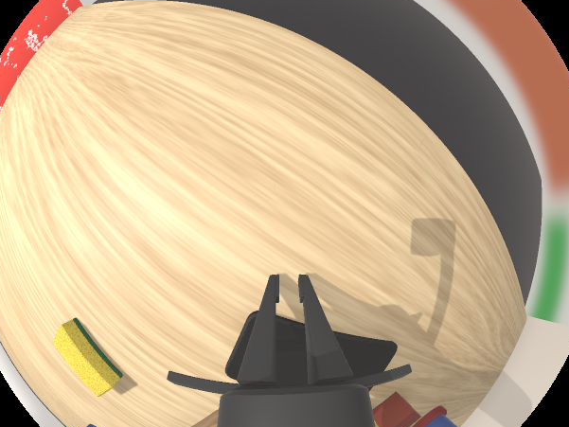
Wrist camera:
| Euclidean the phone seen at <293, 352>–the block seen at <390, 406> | 7 in |
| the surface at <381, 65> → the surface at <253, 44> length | 56 in |
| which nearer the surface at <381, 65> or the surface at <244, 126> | the surface at <244, 126> |
